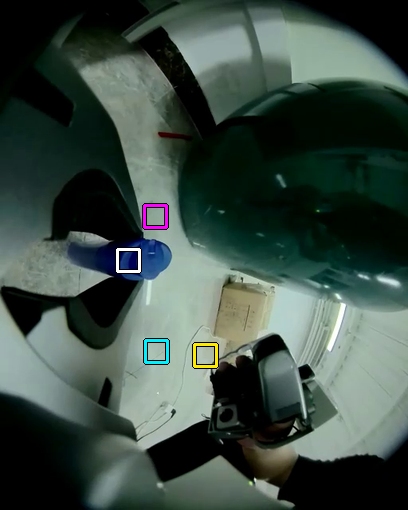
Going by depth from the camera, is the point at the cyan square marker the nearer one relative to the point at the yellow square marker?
yes

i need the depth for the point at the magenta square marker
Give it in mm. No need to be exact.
326 millimeters

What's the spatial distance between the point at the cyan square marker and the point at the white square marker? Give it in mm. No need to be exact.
462 millimeters

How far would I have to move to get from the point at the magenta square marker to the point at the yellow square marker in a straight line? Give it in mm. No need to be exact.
1268 millimeters

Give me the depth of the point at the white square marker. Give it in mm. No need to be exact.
87 millimeters

